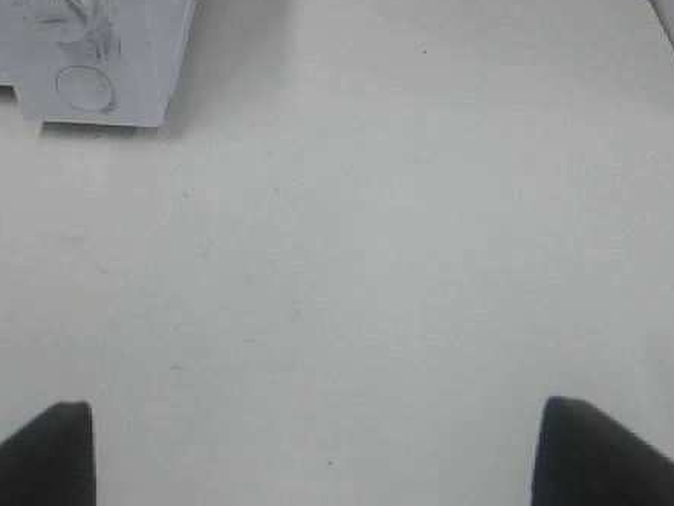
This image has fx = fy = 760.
> Range to the spot at pixel (605, 364) (centimeters)? Round it. Format: JSON
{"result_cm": 43}
> I'd like the distance from the camera to the spot at pixel (442, 323). Answer in centimeters. Round it. Format: JSON
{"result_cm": 44}
> Could you estimate how far the spot at pixel (650, 98) is from the camera (centimeters)? Round it. Format: JSON
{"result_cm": 60}
